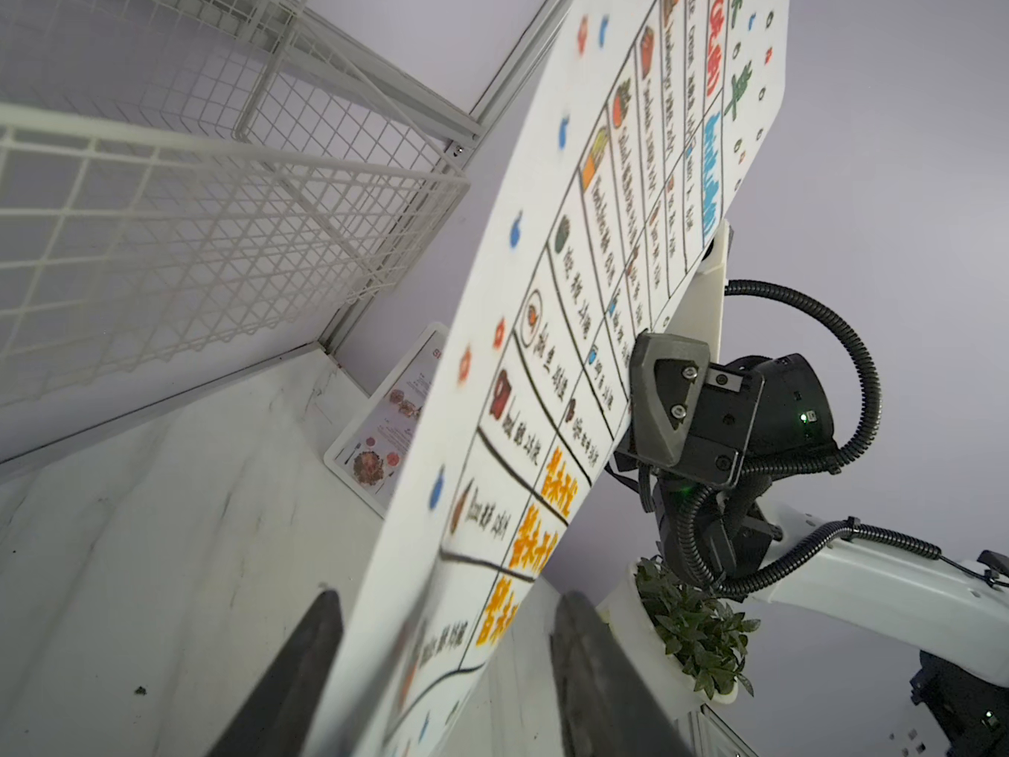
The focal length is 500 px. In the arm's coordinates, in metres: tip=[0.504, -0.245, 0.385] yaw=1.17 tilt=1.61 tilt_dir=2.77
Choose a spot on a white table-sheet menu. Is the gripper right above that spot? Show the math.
White table-sheet menu: at (606, 243)
Going straight down, the gripper lands at: (425, 653)
Gap right in the image: about 0.001 m
Gap up in the image: about 0.066 m
Image right, in the arm's axes = (cos(yaw), sin(yaw)) = (cos(1.17), sin(1.17)) = (0.390, 0.921)
Image up, in the arm's axes = (-sin(yaw), cos(yaw)) = (-0.921, 0.390)
Move = gap right * image right + gap up * image up = 0.001 * (0.390, 0.921) + 0.066 * (-0.921, 0.390) = (-0.060, 0.027) m
Target = tip + move = (0.504, -0.245) + (-0.060, 0.027) = (0.444, -0.218) m
Length of the move = sqrt((-0.060)^2 + 0.027^2) = 0.066 m
Lined up (within 0.02 m)? 0.066 >= 0.02, so no
